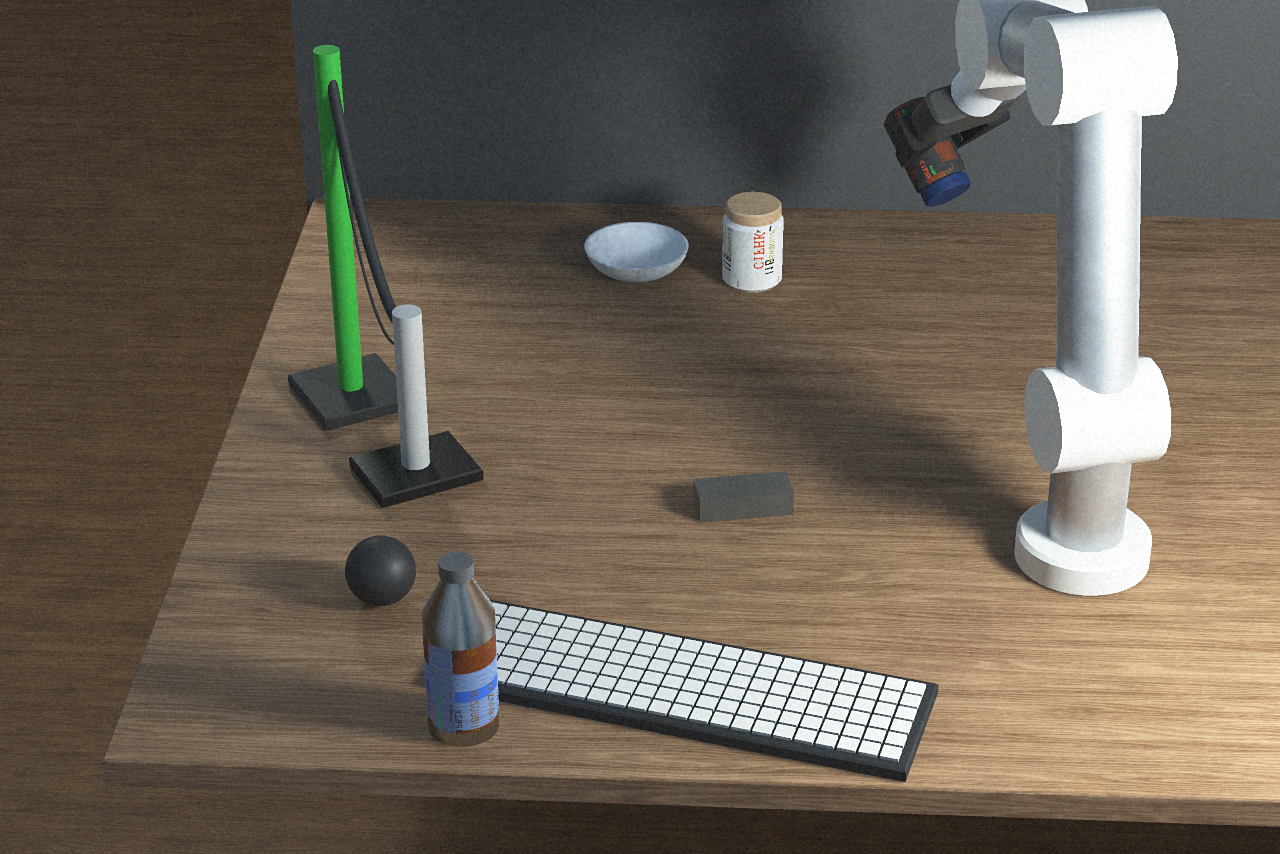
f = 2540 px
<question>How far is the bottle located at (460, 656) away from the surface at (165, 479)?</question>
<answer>1.82 m</answer>
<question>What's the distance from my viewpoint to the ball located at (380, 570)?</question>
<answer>2.36 m</answer>
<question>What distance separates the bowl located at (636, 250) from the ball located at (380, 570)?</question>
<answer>0.77 m</answer>
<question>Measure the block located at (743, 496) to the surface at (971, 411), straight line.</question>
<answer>0.32 m</answer>
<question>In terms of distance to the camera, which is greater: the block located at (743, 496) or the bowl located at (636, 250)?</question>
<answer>the bowl</answer>
